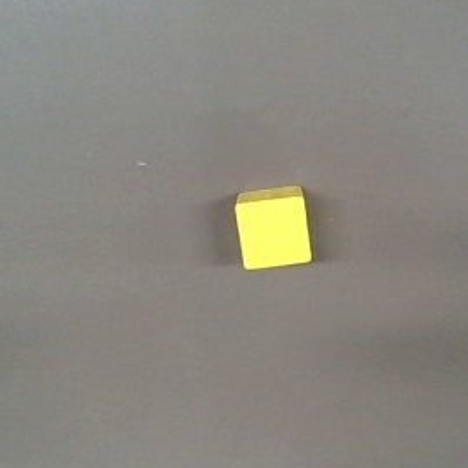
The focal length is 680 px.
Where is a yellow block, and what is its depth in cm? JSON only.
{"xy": [274, 232], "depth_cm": 48.2}
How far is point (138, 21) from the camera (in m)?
0.485
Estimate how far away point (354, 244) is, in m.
0.535
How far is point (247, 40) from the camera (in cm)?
48.9
